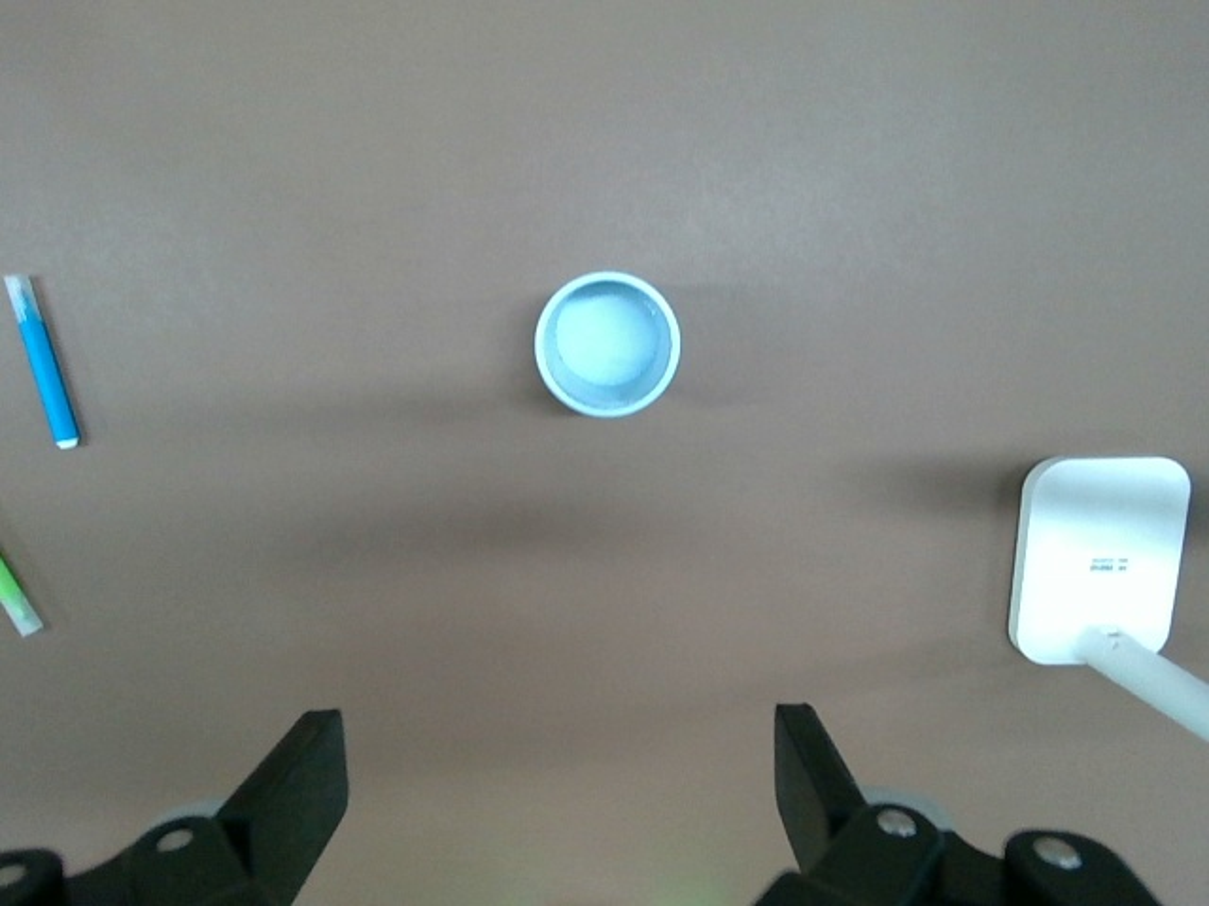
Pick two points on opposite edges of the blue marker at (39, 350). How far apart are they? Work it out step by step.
Actual size ~ 13.1 cm
Opposite edges: (16, 277), (70, 448)
Apparent size = sqrt((70 - 16)**2 + (448 - 277)**2) = 179 px
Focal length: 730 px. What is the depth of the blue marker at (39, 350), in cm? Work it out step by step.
Depth = focal length * actual size / apparent size = 730 * 13.1 / 179 = 53.4 cm
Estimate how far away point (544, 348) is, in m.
0.460
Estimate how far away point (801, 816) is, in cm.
12.8
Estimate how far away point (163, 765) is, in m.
0.636
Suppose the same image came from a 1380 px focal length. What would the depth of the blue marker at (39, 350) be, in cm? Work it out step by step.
Depth = focal length * actual size / apparent size = 1380 * 13.1 / 179 = 101.0 cm
